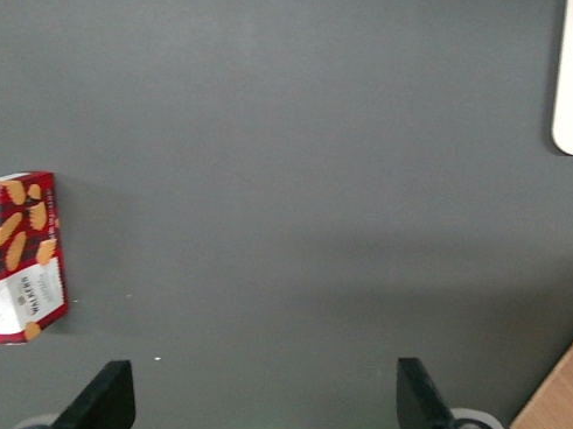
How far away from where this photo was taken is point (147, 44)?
0.586 metres

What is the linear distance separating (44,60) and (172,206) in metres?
0.252

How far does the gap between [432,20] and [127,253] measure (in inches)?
20.32

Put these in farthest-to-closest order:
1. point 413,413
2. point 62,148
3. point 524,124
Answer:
point 62,148, point 524,124, point 413,413

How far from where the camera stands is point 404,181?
0.606 metres

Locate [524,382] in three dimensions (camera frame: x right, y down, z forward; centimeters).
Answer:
(35.7, 25.3, 66.5)

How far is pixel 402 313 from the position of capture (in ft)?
2.136

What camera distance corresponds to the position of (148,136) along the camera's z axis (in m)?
0.614

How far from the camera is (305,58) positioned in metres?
0.578

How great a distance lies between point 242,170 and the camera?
61.7 centimetres

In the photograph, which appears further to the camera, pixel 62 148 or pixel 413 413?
pixel 62 148

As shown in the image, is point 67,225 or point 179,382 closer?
point 67,225

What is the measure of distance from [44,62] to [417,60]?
48.4 centimetres

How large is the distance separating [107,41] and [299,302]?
1.434 feet

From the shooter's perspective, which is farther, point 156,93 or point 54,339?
point 54,339

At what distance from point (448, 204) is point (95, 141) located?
1.603 ft

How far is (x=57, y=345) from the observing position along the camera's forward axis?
0.700 meters

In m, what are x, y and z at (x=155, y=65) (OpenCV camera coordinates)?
(-0.170, -0.193, 0.592)

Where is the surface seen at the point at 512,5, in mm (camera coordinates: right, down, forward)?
(277, -256, 547)

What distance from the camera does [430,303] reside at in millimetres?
645

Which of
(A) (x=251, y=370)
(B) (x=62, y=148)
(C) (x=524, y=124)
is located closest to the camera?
(C) (x=524, y=124)

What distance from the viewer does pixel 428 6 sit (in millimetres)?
554

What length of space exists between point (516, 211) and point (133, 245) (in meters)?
0.536
